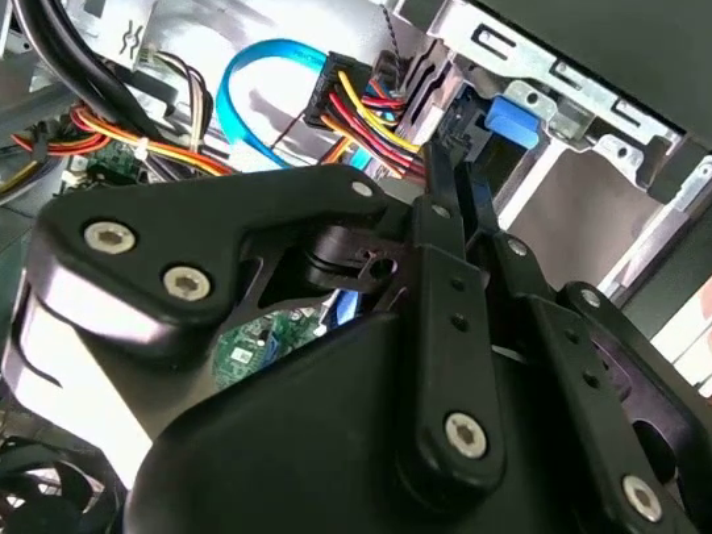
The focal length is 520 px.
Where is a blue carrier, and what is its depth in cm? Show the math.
Position in the image: (509, 120)
Endpoints: (489, 110), (538, 136)
Size in pixels = √((538 - 489)² + (136 - 110)²) = 55 px
Real size ≈ 1.7 cm
Depth = focal length × real size / size in pixels = 520 × 1.7 / 55 = 16.1 cm
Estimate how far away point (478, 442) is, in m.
0.064
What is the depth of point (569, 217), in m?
0.260
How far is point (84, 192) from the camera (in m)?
0.074
